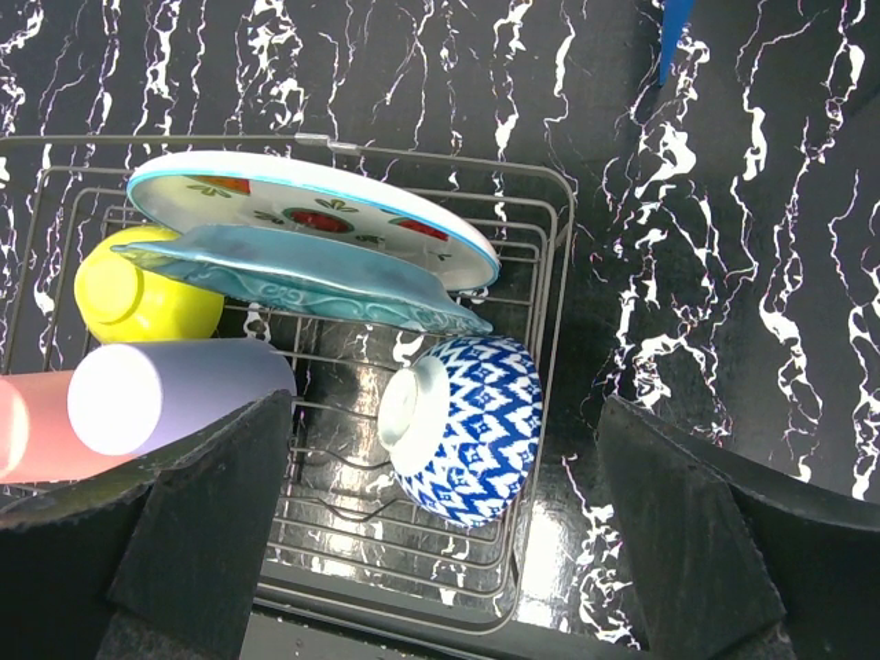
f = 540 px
Seen from the wrist camera, the blue-white bowl at (459, 413) is offset from the fingertips by 1 centimetre to the right.
The gripper's remaining advance to be level with the dish rack at (355, 556) is 5 centimetres.
Projected onto the approach axis, the distance from the fingertips to the yellow-green bowl at (127, 303) comes to 18 centimetres.
The side offset from the fingertips to the dish rack at (355, 556) works out to 7 centimetres to the left.
The along-axis distance from the fingertips to the blue-white bowl at (459, 413) works out to 7 centimetres.
